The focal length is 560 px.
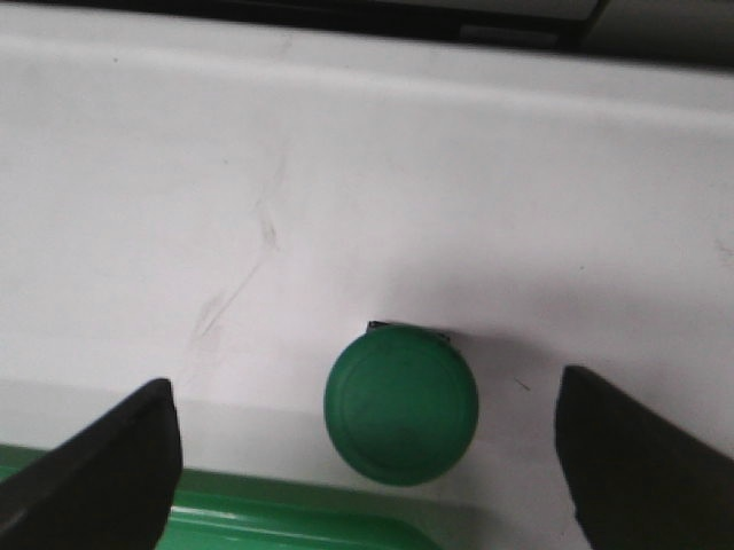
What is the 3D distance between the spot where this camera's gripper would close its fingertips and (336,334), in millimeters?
89

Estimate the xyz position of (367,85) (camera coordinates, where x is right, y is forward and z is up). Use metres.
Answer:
(-0.001, 0.219, 0.069)

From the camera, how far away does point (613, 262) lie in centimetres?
20.5

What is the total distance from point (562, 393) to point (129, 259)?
16.6 centimetres

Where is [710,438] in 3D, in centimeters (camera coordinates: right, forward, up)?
(11.7, 19.6, -6.1)

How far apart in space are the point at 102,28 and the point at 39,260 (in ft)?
0.313

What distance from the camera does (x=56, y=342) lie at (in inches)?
8.27

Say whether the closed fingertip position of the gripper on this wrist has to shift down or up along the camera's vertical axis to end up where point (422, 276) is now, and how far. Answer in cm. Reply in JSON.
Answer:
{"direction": "up", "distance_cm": 2.7}

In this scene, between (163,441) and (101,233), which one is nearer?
(163,441)

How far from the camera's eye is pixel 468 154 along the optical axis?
21.3cm

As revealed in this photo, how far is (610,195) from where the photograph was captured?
0.685 feet

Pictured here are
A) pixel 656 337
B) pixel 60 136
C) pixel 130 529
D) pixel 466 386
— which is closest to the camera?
pixel 130 529

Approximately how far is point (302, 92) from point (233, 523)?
0.154 meters

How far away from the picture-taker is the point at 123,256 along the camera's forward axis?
0.214 metres

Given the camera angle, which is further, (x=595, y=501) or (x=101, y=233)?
(x=101, y=233)

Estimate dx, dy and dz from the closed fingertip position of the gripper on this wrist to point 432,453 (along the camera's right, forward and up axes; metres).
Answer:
(0.013, 0.009, -0.011)

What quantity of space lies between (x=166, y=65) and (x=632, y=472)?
213 mm

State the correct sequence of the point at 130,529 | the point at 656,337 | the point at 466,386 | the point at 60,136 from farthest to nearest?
the point at 60,136 → the point at 656,337 → the point at 466,386 → the point at 130,529

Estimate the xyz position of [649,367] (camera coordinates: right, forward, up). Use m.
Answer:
(0.098, 0.200, -0.037)

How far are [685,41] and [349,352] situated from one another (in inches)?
7.16

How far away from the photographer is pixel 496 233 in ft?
0.685

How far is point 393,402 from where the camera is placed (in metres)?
0.130

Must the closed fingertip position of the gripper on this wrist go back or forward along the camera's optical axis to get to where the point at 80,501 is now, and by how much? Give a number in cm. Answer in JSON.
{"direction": "back", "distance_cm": 3.8}

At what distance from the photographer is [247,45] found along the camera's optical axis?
223mm

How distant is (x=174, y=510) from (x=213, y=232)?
0.096 m

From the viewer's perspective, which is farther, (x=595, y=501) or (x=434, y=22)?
(x=434, y=22)

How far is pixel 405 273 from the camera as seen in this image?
0.208m
